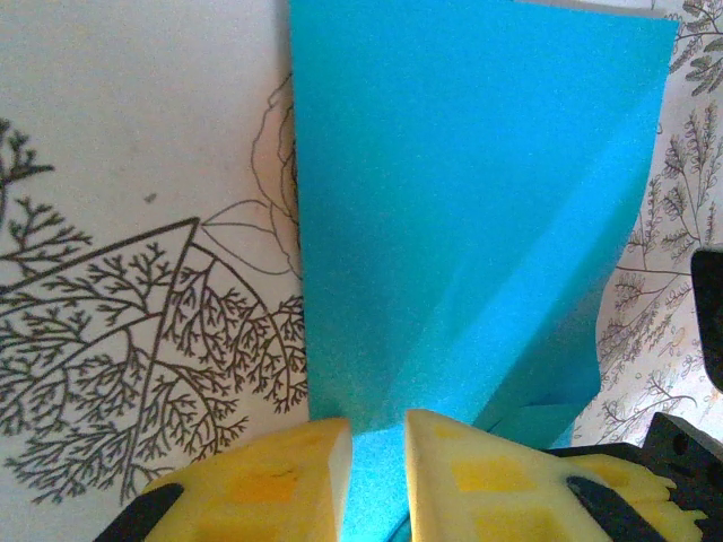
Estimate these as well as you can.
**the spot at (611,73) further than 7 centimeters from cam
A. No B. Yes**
B

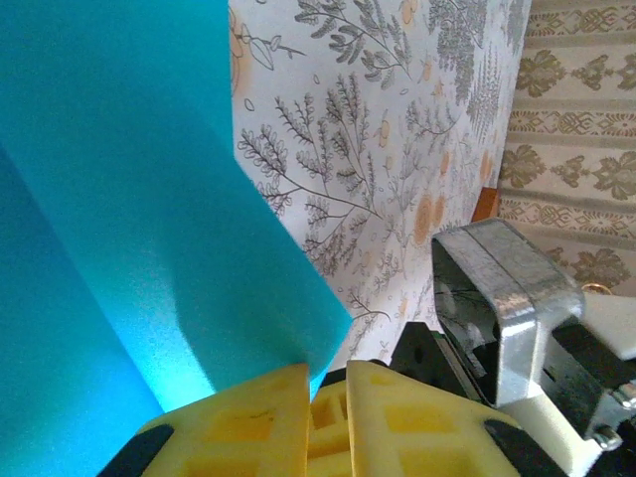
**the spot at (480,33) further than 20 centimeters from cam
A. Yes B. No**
A

